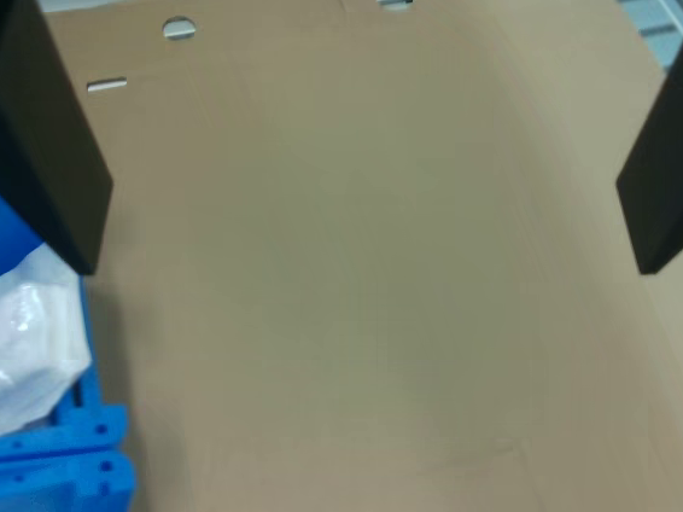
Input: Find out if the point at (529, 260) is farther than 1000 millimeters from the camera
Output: No
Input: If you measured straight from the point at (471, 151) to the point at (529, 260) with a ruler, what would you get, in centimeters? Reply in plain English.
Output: The direct distance between the point at (471, 151) and the point at (529, 260) works out to 9.4 centimeters.
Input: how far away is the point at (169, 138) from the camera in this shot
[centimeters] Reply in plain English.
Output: The range from the camera to the point at (169, 138) is 51.4 centimeters.
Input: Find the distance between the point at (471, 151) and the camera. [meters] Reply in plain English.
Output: In camera coordinates, the point at (471, 151) has a depth of 0.534 meters.
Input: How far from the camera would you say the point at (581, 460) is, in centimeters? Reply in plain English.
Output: The camera sees the point at (581, 460) at a depth of 42.6 centimeters.
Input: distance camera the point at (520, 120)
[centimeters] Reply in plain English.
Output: From where the picture was taken, the point at (520, 120) is about 55.2 centimeters away.
